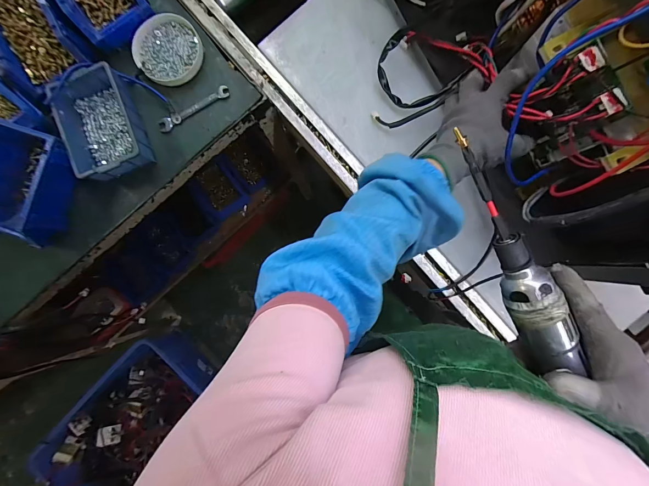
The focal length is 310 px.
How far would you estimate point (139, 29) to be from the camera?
49.0cm

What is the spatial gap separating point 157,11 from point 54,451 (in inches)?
55.01

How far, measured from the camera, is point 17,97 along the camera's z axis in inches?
17.92

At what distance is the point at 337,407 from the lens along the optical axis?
16.8 cm

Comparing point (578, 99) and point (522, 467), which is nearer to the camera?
point (522, 467)

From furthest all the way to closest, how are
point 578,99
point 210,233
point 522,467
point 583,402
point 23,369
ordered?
1. point 210,233
2. point 23,369
3. point 578,99
4. point 583,402
5. point 522,467

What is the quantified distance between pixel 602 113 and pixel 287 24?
17.65 inches

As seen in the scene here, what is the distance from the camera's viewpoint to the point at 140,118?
49.7 centimetres

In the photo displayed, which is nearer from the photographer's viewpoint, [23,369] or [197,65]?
[197,65]

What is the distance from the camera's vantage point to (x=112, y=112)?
0.504 m

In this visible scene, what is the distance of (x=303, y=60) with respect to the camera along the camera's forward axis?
50.8cm

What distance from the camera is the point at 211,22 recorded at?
1.698 ft

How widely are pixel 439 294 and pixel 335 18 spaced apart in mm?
469

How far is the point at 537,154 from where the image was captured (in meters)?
0.433

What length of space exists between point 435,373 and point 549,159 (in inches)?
15.26

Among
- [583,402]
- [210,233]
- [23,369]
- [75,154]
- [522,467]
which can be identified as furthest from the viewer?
[210,233]

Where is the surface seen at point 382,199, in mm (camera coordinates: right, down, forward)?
(58, -43, 314)

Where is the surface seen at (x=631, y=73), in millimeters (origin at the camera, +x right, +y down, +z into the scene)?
(306, -169, 313)

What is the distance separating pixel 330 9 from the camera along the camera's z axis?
0.505m

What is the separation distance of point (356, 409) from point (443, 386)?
55 millimetres

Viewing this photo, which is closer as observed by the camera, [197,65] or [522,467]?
[522,467]

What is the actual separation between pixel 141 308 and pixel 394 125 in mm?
815

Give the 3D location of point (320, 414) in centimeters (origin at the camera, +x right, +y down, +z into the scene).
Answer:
(-0.2, 8.9, 16.3)
